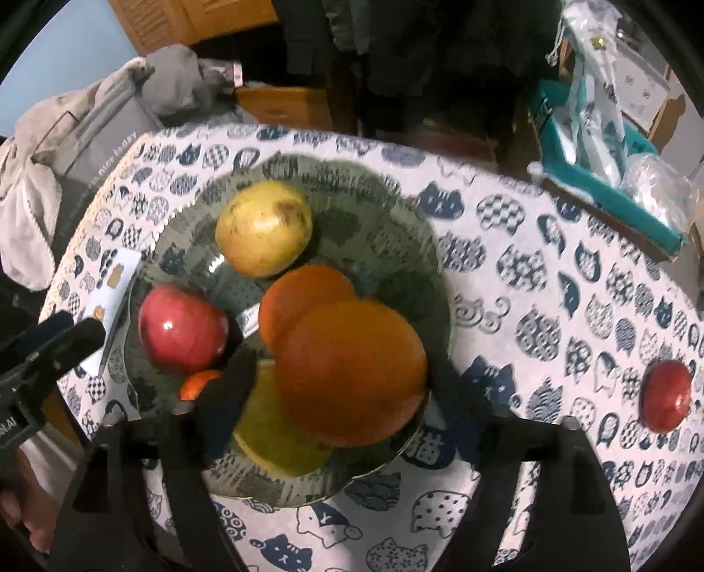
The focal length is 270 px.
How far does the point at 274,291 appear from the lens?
153 mm

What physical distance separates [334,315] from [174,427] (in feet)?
0.23

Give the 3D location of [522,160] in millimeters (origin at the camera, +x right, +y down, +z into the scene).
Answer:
(310, -212, 352)

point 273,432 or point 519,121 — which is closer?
point 273,432

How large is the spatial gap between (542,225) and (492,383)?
5.09 inches

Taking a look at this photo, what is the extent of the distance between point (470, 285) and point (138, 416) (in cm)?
30.4

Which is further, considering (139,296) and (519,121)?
(519,121)

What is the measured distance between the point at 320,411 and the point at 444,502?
0.12 m

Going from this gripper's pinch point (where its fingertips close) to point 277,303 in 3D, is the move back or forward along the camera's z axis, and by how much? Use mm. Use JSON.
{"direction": "forward", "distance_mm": 19}

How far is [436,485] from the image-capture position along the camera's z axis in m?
0.12

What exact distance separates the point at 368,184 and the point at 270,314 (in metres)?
0.12

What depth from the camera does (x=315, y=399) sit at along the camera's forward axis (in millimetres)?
92

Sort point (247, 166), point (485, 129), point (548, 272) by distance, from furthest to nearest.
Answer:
1. point (485, 129)
2. point (247, 166)
3. point (548, 272)

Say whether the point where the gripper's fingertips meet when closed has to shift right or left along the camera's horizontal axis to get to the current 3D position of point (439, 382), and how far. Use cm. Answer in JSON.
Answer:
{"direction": "right", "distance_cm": 3.6}

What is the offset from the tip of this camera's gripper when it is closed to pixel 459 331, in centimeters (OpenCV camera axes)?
(7.6, -0.6, 3.4)

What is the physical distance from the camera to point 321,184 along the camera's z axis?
226 mm

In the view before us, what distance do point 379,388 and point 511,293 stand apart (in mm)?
127

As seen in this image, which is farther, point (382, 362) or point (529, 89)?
point (529, 89)

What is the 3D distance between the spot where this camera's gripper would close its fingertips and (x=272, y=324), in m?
0.04

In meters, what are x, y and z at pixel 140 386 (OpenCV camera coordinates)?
(-0.155, 0.079, 0.157)

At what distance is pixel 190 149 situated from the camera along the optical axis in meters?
0.29

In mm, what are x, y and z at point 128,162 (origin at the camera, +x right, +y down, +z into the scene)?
(-348, -201, 311)

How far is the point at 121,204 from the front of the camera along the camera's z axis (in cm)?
28.8

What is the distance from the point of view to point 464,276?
0.577ft

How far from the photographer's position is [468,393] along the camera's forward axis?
0.259 ft

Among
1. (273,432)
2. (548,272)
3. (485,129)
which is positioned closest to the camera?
(273,432)

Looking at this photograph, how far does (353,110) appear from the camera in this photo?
63.9cm
